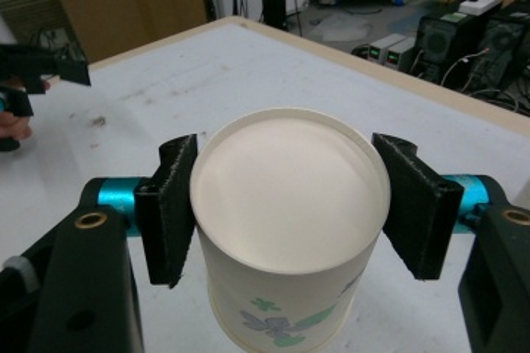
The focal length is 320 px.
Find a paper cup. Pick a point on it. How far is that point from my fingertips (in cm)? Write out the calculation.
Where the fingertips would meet: pixel (284, 194), depth ~ 11.2 cm
Paper cup: pixel (290, 181), depth ~ 8.9 cm
Ahead = object depth - fingertip depth = 8.9 - 11.2 = -2.3 cm
Right of the fingertips ~ 0.0 cm
Down from the fingertips ~ -0.5 cm
Total distance = sqrt(ahead**2 + right**2 + down**2) = sqrt((-2.3)**2 + 0.0**2 + (-0.5)**2) = 2.4 cm
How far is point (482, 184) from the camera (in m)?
0.080
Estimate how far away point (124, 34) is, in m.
1.709
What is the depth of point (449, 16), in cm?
132.5
